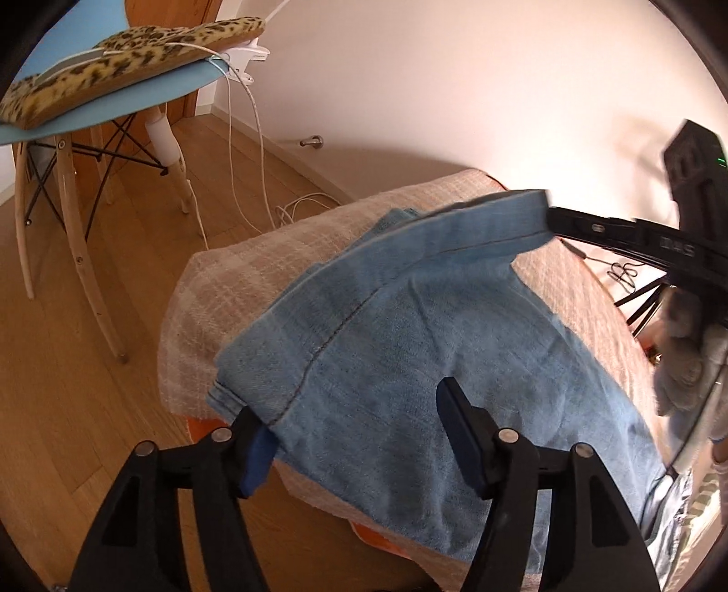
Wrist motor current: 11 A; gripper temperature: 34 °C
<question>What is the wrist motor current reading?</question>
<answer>The wrist motor current is 11 A.</answer>
<question>What distance is point (208, 108) from the camera at in centimetres?</question>
<answer>92.7 cm</answer>
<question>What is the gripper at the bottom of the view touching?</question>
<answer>Blue denim fabric</answer>
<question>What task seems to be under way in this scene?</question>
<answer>A pair of jeans seems to be being folded or spread out.</answer>
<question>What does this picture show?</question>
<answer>Black gripper jaws and another black robotic device hold blue denim over a beige checked surface, with a chair with wooden legs and a leopard-print cushion on a wooden floor nearby.</answer>
